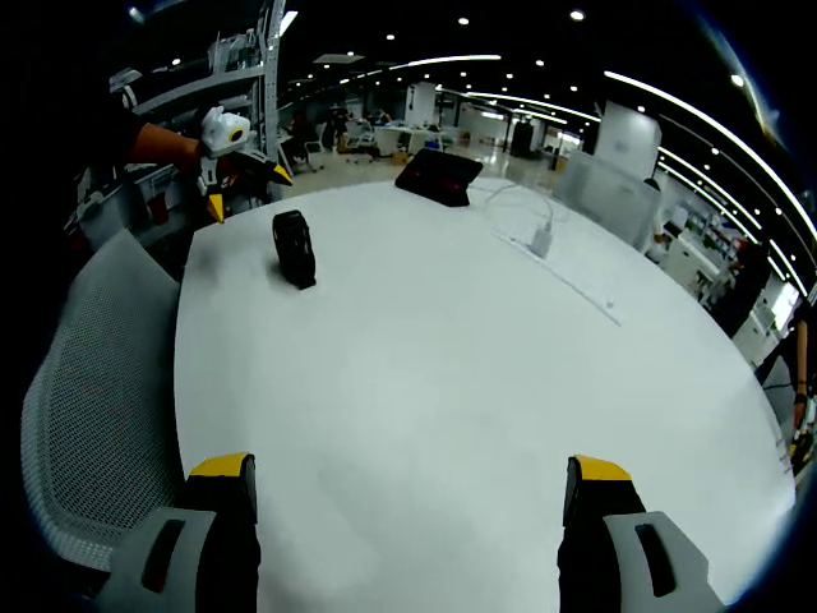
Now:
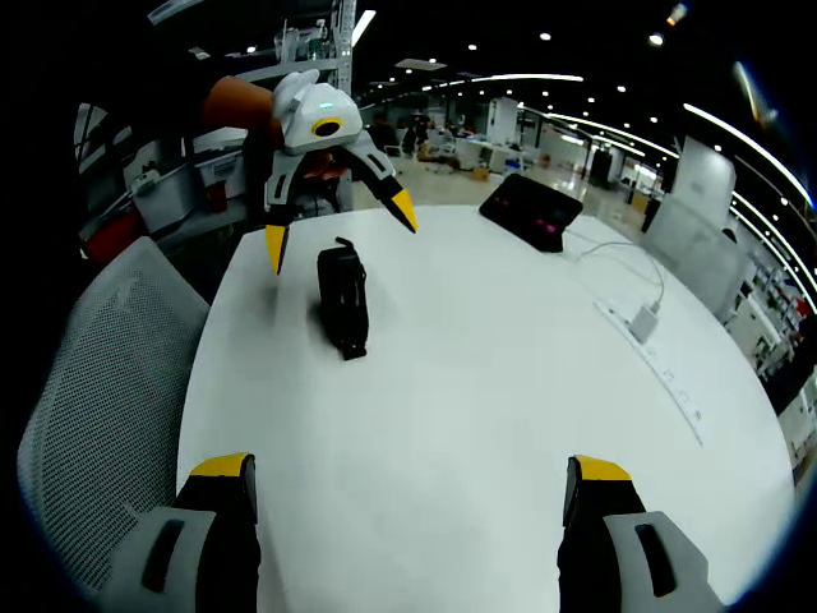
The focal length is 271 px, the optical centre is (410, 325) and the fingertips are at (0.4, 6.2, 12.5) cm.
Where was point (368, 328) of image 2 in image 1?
[315, 266]
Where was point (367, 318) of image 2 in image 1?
[314, 260]
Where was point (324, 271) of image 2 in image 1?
[278, 228]
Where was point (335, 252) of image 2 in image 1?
[285, 214]
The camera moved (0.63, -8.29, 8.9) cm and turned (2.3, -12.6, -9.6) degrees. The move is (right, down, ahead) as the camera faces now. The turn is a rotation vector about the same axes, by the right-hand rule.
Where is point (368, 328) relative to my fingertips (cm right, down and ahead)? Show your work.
Match in image 1: (315, 266)
Lens distortion: too large to triangulate
Estimated depth ≈ 27.3 cm
Right of the camera = (x - centre x) * depth / focal length = (368 - 410) * 27.3 / 271 = -4.2 cm
Down from the camera = (y - centre y) * depth / focal length = (328 - 325) * 27.3 / 271 = 0.3 cm
Offset = (right, down, depth) - fingertips = (-4.2, 0.3, 27.3) - (0.4, 6.2, 12.5) = (-4.6, -5.9, 14.8) cm
Between the fingers? no
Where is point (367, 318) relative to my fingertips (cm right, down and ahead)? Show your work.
Match in image 1: (314, 260)
Lens distortion: too large to triangulate
Estimated depth ≈ 27.1 cm
Right of the camera = (x - centre x) * depth / focal length = (367 - 410) * 27.1 / 271 = -4.3 cm
Down from the camera = (y - centre y) * depth / focal length = (318 - 325) * 27.1 / 271 = -0.7 cm
Offset = (right, down, depth) - fingertips = (-4.3, -0.7, 27.1) - (0.4, 6.2, 12.5) = (-4.7, -6.9, 14.6) cm
Between the fingers? no
